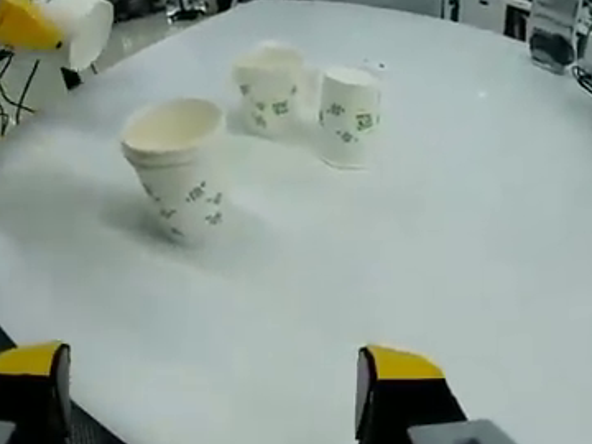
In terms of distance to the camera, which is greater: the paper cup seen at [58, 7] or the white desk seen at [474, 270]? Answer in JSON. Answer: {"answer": "white desk"}
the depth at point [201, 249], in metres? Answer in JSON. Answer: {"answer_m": 0.261}
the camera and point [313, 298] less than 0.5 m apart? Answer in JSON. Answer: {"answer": true}
